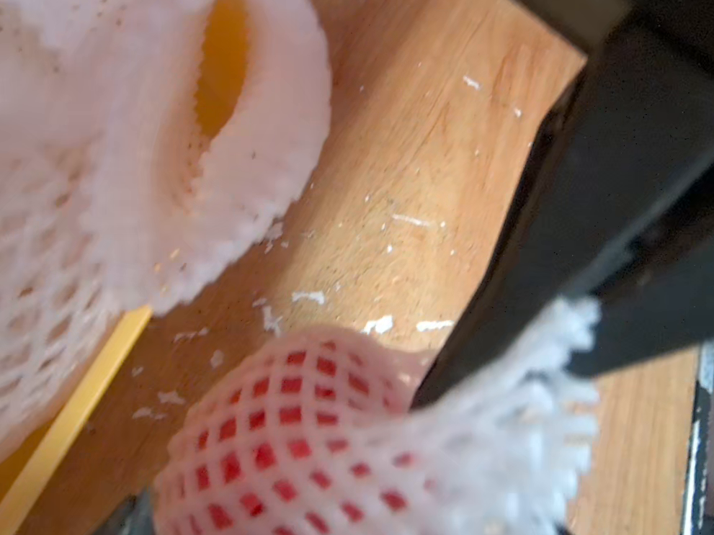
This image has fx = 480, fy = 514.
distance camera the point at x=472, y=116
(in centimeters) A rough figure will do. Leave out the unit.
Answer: 29
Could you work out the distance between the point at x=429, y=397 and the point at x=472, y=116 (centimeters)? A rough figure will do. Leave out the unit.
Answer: 23
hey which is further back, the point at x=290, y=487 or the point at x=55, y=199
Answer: point at x=55, y=199
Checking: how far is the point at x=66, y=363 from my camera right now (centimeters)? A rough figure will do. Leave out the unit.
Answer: 12
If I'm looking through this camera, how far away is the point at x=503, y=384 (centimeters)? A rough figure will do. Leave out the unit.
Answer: 8
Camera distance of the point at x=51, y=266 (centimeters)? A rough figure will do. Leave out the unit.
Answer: 10
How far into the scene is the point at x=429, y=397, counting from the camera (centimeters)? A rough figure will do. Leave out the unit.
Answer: 9
